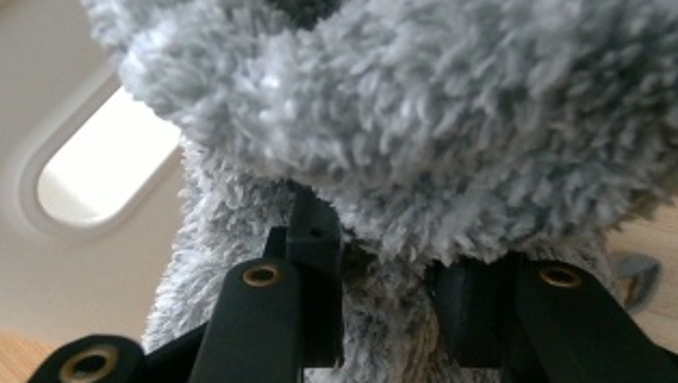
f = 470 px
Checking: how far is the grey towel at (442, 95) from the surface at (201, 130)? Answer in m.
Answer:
0.033
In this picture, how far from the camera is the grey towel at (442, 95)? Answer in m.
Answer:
0.055
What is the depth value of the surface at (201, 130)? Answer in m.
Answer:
0.064
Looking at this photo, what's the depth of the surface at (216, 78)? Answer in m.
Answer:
0.062
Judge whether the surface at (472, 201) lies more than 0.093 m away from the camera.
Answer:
nope
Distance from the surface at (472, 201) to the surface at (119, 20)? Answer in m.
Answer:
0.056
